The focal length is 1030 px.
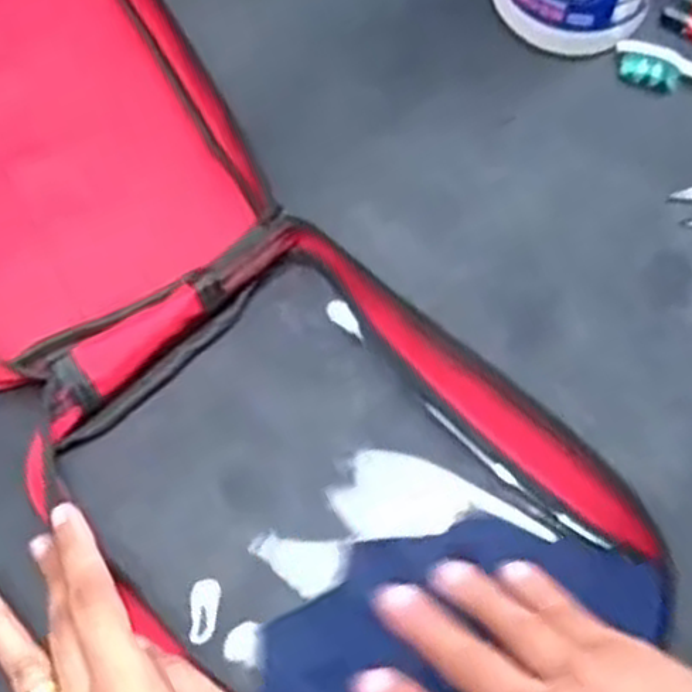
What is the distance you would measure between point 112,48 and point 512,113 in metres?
0.193

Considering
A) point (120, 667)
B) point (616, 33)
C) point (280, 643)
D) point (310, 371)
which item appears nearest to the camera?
point (120, 667)

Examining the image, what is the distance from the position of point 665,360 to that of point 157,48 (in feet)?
0.899

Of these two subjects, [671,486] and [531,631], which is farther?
[671,486]

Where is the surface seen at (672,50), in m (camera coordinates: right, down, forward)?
(0.160, -0.144, 0.523)

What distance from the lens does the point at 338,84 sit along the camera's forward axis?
504mm

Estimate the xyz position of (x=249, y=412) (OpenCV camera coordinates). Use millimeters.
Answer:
(-42, 29, 445)

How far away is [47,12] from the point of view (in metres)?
0.501

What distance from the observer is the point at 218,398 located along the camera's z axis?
0.445m

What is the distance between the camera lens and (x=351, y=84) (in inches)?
19.86

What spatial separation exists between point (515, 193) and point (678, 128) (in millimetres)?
91

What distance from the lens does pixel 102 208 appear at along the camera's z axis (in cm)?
48.1

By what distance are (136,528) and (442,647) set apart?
0.135m

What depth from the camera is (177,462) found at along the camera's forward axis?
43.6cm

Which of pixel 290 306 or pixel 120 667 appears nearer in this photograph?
pixel 120 667

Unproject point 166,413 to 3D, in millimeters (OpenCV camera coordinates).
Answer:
(-77, 30, 441)

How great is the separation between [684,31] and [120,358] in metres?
0.322

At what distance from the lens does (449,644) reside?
39.0cm

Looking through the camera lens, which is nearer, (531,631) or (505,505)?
(531,631)

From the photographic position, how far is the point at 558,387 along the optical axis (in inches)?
17.72

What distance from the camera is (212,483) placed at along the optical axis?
0.435 metres

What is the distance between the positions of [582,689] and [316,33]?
333 mm

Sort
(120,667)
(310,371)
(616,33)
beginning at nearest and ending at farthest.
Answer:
1. (120,667)
2. (310,371)
3. (616,33)
